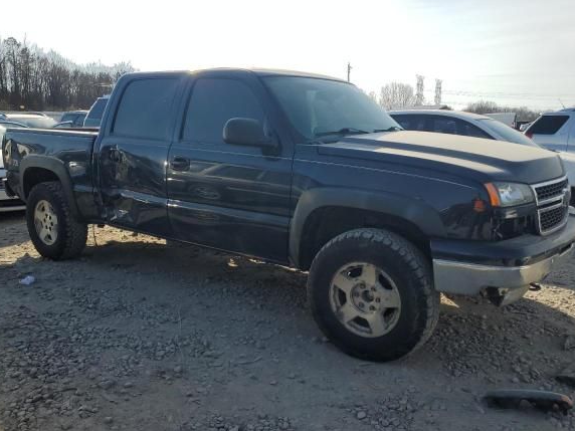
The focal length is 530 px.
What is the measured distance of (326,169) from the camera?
3.65m

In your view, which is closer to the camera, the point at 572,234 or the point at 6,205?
the point at 572,234

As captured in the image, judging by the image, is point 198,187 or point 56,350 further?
point 198,187

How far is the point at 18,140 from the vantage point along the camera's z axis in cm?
603

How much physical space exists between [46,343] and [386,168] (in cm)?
264

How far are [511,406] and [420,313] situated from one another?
701 mm

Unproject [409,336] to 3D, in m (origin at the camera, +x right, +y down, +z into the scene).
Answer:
(0.76, 0.75, 3.32)

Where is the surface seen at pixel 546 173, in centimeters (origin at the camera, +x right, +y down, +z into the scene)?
(175, -29, 357)

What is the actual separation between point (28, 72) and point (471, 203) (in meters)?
49.4

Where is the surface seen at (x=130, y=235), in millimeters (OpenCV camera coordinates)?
(-2125, 270, 7205)

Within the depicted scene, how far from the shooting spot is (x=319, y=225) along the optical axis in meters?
3.85

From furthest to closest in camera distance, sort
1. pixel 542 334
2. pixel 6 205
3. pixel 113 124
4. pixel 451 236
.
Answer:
pixel 6 205, pixel 113 124, pixel 542 334, pixel 451 236

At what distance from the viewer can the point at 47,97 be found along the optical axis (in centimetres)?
4727

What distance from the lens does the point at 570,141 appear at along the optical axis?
10.0 metres

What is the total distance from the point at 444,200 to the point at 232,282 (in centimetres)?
254

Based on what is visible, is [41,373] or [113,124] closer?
[41,373]

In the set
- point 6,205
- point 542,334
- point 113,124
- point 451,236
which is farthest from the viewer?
point 6,205

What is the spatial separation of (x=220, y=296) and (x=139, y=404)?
5.79 feet

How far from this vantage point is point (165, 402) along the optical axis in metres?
3.05

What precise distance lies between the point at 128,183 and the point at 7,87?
153 ft

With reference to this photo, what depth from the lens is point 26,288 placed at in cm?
493

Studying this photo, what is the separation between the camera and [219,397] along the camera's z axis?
10.2 ft

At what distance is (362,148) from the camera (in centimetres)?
366
